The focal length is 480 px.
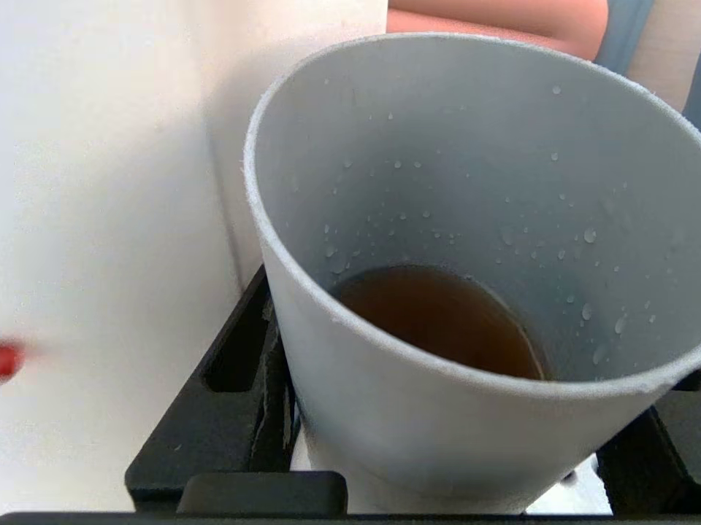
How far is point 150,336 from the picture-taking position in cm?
10.8

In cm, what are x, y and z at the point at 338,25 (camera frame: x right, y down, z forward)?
(-0.3, -5.6, 11.4)

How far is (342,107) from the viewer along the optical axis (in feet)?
0.280

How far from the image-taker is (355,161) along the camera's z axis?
0.312ft

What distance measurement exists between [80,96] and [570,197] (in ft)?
0.283

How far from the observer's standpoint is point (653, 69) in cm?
90.6

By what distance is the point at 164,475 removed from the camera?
0.200ft

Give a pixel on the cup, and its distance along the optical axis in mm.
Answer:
(504,219), 104 mm

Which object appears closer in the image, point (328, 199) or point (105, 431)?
point (328, 199)

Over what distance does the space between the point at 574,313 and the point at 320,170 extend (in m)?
0.058

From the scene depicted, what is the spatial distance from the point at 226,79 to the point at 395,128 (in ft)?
0.107

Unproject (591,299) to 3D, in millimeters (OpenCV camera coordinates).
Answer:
(47, 7, 89)

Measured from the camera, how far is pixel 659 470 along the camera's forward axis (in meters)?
0.061

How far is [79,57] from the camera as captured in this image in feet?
0.243

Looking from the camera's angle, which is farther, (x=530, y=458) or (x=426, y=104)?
(x=426, y=104)

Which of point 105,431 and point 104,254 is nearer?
point 104,254

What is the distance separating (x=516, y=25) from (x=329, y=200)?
2.906ft

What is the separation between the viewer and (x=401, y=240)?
115 millimetres
